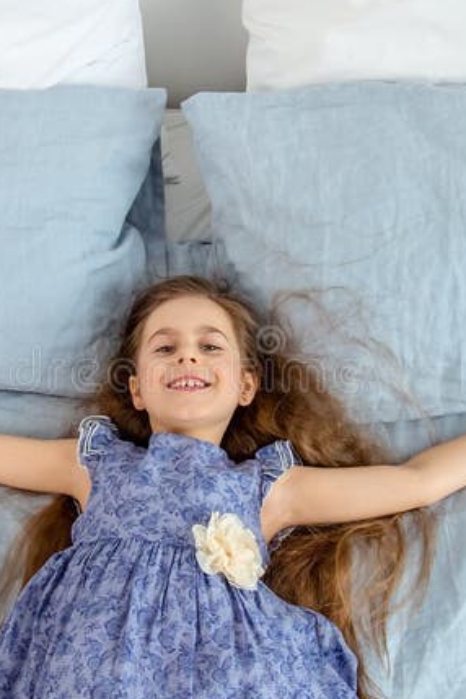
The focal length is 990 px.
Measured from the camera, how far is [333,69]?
1.37 meters

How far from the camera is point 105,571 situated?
3.65 feet

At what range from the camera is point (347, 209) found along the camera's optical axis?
1253 mm

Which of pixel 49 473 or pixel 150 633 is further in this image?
pixel 49 473

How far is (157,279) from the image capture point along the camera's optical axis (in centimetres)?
142

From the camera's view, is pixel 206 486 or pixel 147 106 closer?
pixel 206 486

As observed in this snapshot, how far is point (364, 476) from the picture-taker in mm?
1210

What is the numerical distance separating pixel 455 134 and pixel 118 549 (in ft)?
2.17

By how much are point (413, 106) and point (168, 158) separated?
0.48m

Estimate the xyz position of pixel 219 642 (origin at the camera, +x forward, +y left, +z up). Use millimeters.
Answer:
(1044, 15, -309)

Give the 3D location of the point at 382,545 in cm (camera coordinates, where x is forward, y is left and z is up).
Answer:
(119, -18, -23)

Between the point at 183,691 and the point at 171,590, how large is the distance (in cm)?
12

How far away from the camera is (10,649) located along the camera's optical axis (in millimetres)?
1079

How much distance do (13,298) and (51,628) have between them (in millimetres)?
427

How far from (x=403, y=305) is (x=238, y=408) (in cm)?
28

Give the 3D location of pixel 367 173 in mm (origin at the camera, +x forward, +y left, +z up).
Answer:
(1260, -169, 221)

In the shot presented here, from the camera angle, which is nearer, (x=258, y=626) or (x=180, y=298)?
(x=258, y=626)

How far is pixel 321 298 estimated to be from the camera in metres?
1.26

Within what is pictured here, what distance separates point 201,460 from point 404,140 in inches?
18.9

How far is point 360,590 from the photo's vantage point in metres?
1.16

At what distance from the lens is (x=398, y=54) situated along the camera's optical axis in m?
1.36
